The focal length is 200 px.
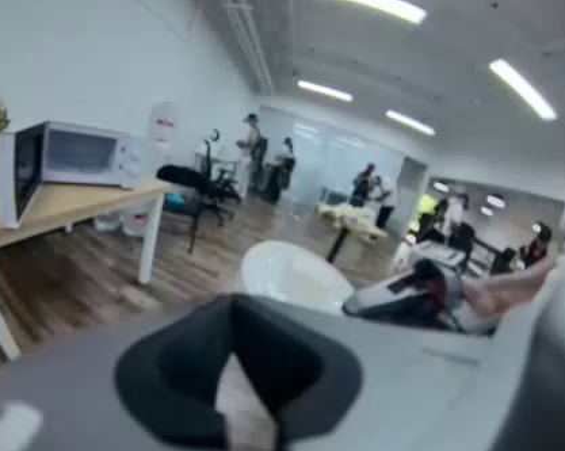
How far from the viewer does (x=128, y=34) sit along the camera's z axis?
3.011ft

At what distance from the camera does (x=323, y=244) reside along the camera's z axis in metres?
3.35

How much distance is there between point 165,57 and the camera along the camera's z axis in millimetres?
1473

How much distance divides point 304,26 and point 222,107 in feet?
7.18

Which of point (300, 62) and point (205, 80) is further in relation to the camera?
point (300, 62)

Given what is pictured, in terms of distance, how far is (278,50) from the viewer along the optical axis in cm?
355.5

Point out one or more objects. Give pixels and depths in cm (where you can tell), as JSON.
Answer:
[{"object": "black office chair", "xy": [201, 184], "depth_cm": 157.2}, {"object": "white microwave", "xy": [68, 157], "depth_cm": 49.1}, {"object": "plate", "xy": [293, 272]}]

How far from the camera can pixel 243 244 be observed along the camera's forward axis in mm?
2333

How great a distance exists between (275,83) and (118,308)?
563.4 centimetres

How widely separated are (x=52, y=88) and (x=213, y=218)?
2250 millimetres

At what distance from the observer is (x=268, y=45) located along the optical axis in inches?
117.98

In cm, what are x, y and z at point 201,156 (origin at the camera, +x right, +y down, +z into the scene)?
(-136.6, -118.2, 316.1)

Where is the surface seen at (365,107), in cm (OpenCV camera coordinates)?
(222.7, -287.1, 469.3)

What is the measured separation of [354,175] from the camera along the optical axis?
5.14 metres

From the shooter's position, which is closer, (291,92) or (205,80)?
(205,80)

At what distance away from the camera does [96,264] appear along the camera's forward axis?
1.08 metres

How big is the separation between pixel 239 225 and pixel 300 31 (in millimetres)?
3785
